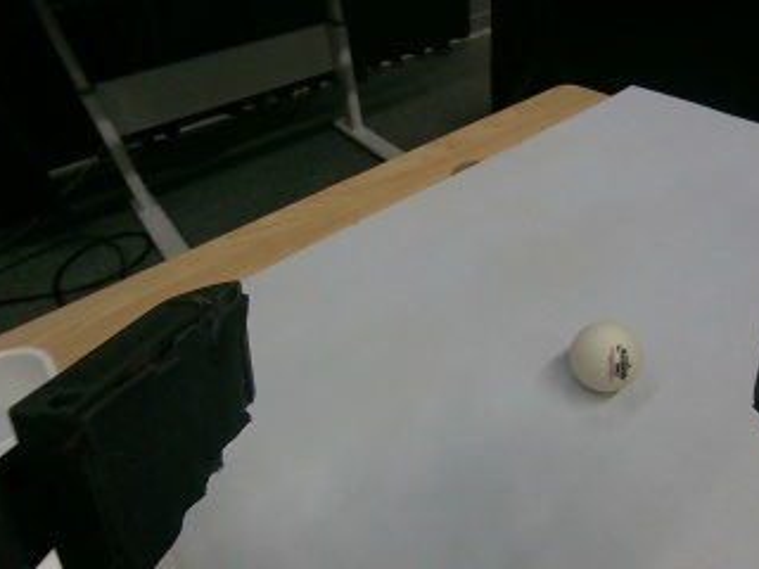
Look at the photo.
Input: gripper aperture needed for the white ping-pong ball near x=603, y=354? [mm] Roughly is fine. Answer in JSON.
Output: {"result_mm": 36}
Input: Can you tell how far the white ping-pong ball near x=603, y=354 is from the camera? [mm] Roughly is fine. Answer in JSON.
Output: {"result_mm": 277}
